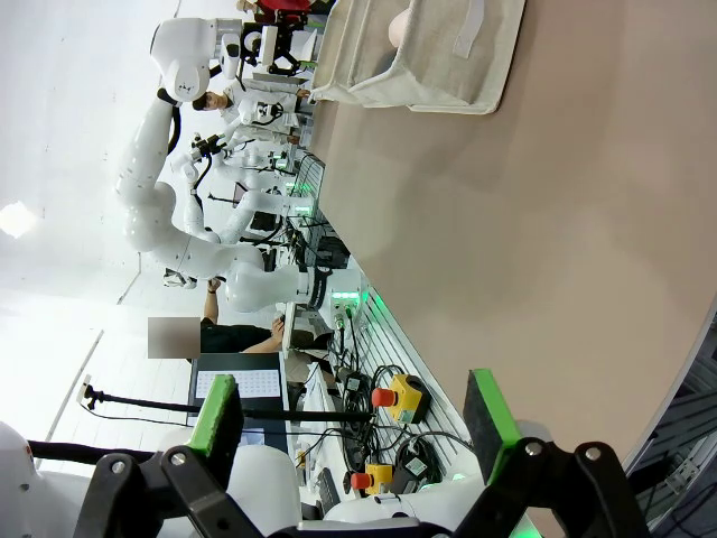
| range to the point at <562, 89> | 317 mm |
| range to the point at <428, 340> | 515 mm |
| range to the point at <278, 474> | 450 mm |
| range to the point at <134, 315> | 4119 mm |
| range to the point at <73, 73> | 3338 mm |
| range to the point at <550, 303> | 321 mm |
